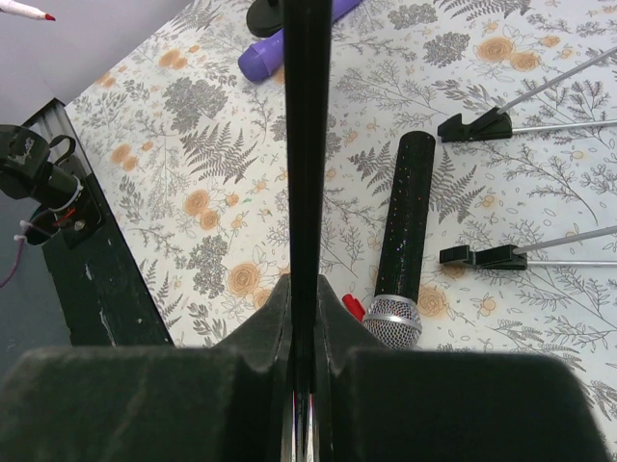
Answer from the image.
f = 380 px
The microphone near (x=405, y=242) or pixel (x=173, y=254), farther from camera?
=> Pixel (x=173, y=254) is more distant.
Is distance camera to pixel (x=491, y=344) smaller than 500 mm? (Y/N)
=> Y
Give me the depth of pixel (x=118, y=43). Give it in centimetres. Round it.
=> The camera is 78 cm from pixel (x=118, y=43).
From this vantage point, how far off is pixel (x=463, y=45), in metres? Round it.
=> Estimated at 0.48 m.
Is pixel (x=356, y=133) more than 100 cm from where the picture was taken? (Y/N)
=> N
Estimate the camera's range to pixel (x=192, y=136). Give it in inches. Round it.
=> Approximately 23 in.
